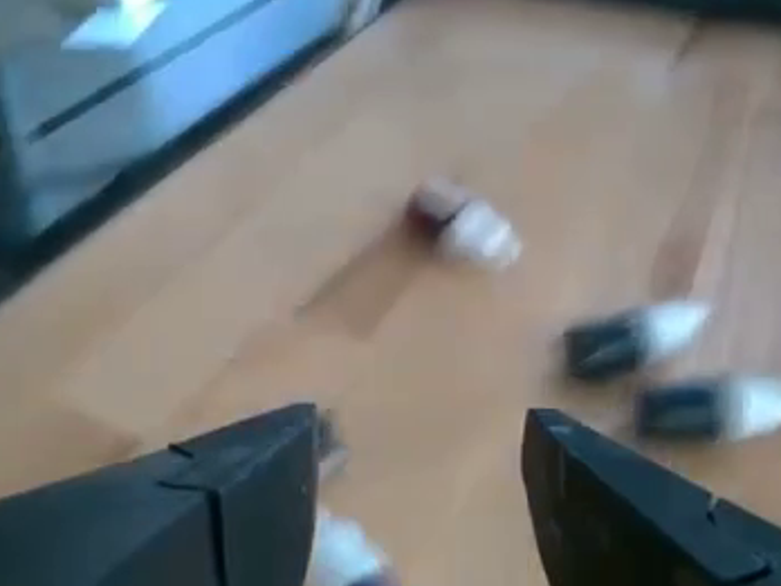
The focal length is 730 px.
Ignoring sideways offset, the small bottle seen at x=625, y=342 is ahead of the fingertips along the gripper's pointing direction by 12 cm.
Centering the tool tip on the small bottle seen at x=625, y=342 calls for a sideways translation of 7 cm right.
